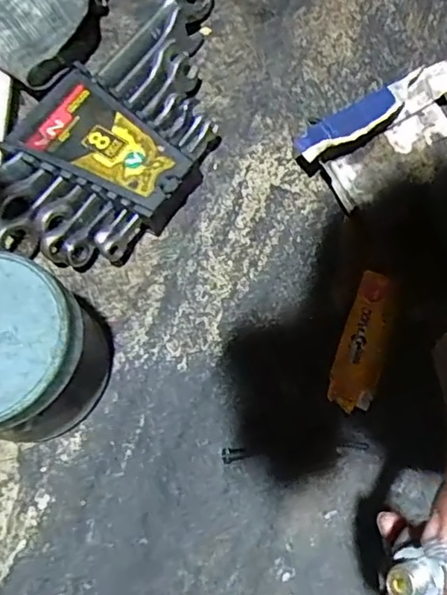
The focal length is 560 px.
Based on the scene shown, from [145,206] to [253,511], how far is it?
0.240 m

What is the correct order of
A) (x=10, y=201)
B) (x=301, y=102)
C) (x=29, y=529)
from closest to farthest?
(x=29, y=529)
(x=10, y=201)
(x=301, y=102)

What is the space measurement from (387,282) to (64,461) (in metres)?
0.280

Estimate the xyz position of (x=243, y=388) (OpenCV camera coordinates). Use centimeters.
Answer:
(1.6, 7.1, 43.6)

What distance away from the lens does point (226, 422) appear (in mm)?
428

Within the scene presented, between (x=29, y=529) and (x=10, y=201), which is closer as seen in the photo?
(x=29, y=529)

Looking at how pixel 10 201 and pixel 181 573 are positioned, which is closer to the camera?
pixel 181 573

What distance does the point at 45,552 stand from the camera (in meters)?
0.382

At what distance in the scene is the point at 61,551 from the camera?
384mm

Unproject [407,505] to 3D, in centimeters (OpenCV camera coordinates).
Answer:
(14.1, 15.9, 41.2)

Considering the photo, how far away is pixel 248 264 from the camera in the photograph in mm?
451

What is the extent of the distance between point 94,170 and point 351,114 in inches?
8.09

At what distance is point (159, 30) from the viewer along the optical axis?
486 mm

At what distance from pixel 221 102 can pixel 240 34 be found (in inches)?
2.82

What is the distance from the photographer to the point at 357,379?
0.435 metres

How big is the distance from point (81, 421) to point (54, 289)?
108 millimetres

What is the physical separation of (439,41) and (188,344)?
0.393 m

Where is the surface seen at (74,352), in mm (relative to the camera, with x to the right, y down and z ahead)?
(-87, 33, 347)

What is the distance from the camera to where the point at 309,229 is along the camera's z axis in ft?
1.520

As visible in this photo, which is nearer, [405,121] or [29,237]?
[29,237]

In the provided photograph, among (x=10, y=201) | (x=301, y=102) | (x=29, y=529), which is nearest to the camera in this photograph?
(x=29, y=529)

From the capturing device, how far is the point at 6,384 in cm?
33.4

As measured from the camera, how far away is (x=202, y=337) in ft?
1.420
